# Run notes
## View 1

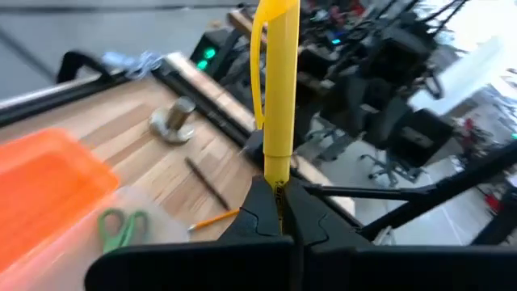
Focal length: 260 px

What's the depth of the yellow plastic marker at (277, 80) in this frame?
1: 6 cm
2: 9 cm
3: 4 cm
2
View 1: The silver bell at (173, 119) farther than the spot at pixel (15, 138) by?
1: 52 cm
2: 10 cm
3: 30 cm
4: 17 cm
4
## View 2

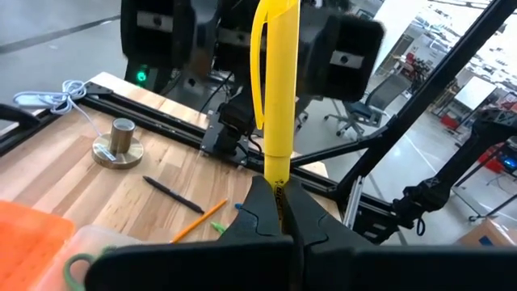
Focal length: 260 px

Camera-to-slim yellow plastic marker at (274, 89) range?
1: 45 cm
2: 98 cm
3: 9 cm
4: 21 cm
3
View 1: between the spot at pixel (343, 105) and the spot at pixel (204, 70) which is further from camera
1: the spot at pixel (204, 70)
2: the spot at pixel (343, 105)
1
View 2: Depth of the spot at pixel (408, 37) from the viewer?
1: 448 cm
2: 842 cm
1
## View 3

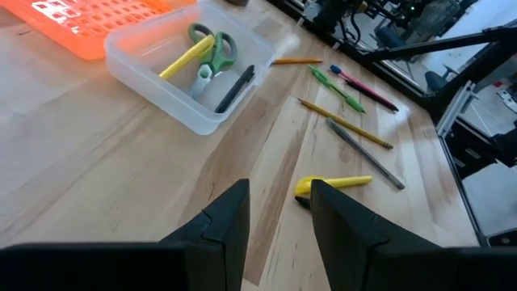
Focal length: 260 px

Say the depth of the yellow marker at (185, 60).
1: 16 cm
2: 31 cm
2
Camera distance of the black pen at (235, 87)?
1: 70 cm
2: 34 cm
2
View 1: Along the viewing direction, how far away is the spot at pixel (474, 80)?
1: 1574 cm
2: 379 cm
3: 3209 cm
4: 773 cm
2
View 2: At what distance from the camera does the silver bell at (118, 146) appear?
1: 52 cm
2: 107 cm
1
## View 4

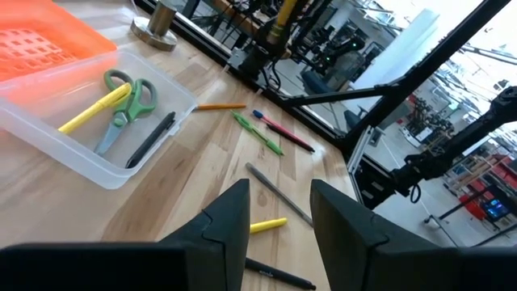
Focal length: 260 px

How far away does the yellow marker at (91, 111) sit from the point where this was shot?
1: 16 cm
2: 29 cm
2
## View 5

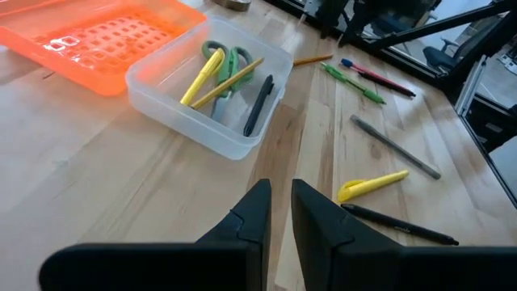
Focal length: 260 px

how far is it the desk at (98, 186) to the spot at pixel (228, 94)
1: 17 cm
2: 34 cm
1
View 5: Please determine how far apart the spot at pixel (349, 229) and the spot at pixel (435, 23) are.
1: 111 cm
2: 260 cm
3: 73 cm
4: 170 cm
3
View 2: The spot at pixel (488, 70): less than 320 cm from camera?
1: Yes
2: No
2
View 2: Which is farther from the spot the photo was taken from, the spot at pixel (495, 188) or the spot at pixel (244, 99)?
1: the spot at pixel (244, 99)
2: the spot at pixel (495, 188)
2
